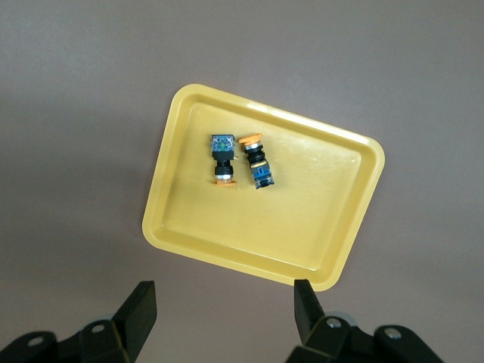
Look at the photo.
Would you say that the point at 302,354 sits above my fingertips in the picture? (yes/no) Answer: no
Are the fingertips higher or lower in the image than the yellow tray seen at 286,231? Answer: lower
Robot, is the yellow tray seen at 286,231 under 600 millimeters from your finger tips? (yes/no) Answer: yes
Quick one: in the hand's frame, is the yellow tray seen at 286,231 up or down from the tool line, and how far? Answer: 59 millimeters down
